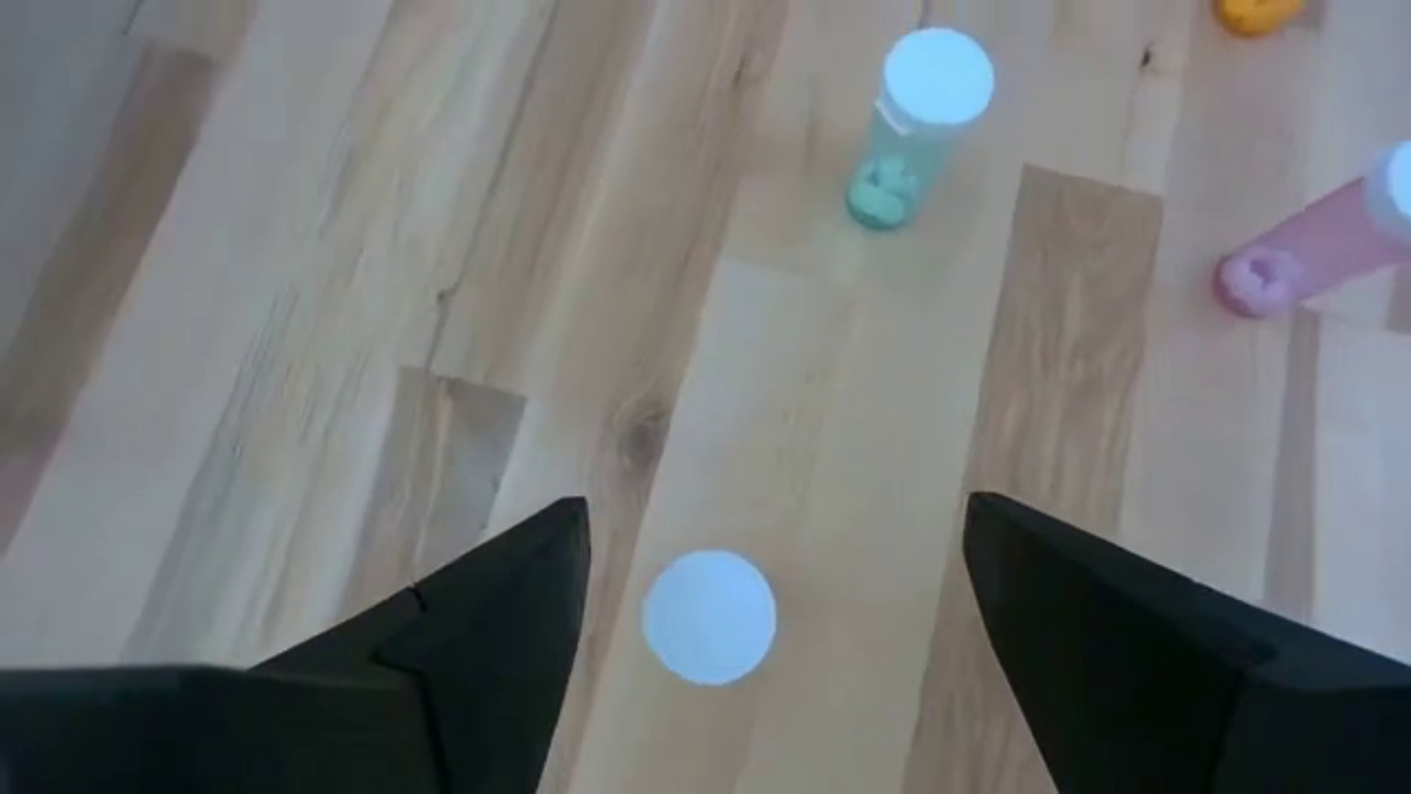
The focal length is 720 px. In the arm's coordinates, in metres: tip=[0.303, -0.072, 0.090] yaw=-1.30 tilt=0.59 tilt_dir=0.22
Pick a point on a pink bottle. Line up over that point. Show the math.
Pink bottle: pixel (1345, 239)
Spot straight below the gripper: (738, 552)
Offset right in the picture: about 0.153 m
Offset up in the picture: about 0.076 m
Picture right, in the arm's axes = (cos(yaw), sin(yaw)) = (cos(-1.30), sin(-1.30)) = (0.267, -0.964)
Picture up, in the arm's axes = (-sin(yaw), cos(yaw)) = (0.964, 0.267)
Move = offset right * picture right + offset up * picture up = 0.153 * (0.267, -0.964) + 0.076 * (0.964, 0.267) = (0.114, -0.127) m
New position = tip + move = (0.303, -0.072) + (0.114, -0.127) = (0.417, -0.199) m
Length of the move = sqrt(0.114^2 + (-0.127)^2) = 0.171 m
Lined up already (within 0.02 m)? 0.171 >= 0.02, so no
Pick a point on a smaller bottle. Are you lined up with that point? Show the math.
Smaller bottle: pixel (938, 73)
Spot straight below the gripper: (738, 552)
Offset right in the picture: about 0.045 m
Offset up in the picture: about 0.108 m
Picture right, in the arm's axes = (cos(yaw), sin(yaw)) = (cos(-1.30), sin(-1.30)) = (0.267, -0.964)
Picture up, in the arm's axes = (-sin(yaw), cos(yaw)) = (0.964, 0.267)
Move = offset right * picture right + offset up * picture up = 0.045 * (0.267, -0.964) + 0.108 * (0.964, 0.267) = (0.116, -0.015) m
New position = tip + move = (0.303, -0.072) + (0.116, -0.015) = (0.419, -0.087) m
Length of the move = sqrt(0.116^2 + (-0.015)^2) = 0.117 m
Lined up (within 0.02 m)? 0.117 >= 0.02, so no
